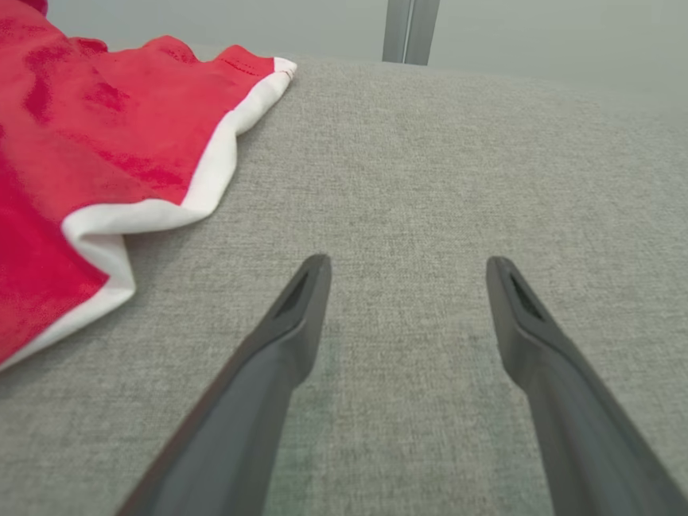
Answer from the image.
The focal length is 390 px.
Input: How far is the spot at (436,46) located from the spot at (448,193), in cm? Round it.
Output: 50 cm
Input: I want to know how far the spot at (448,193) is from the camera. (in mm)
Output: 169 mm
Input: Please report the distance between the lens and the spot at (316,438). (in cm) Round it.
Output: 10 cm
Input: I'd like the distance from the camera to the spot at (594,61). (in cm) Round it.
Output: 57 cm
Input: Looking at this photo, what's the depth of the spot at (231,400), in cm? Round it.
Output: 7 cm
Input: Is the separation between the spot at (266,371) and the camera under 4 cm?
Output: no
